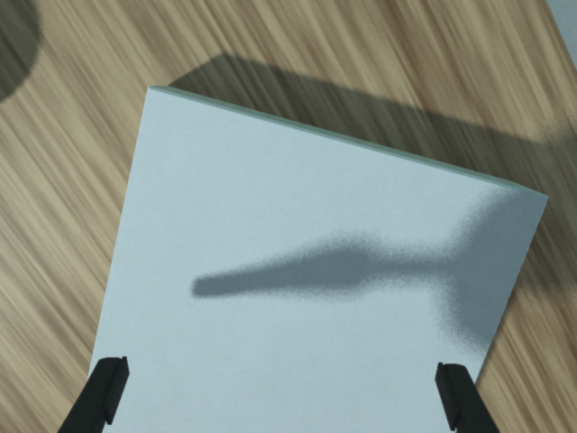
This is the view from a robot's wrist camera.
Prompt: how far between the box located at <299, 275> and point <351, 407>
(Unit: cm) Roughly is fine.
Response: about 5 centimeters

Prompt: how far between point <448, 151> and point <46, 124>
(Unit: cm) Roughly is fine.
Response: about 14 centimeters

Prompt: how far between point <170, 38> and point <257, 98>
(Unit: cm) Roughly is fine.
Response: about 4 centimeters

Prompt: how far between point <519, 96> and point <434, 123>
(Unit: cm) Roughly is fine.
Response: about 3 centimeters

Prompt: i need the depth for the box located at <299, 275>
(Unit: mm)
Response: about 171 millimeters

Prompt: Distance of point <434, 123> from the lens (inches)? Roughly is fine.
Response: about 7 inches

